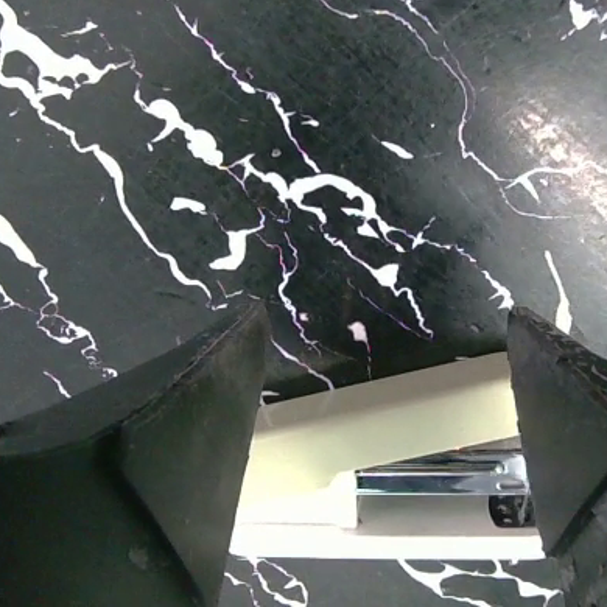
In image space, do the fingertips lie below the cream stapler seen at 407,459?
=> No.
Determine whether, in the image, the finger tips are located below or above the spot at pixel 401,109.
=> Below.
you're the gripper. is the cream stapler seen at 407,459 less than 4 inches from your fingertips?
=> Yes.
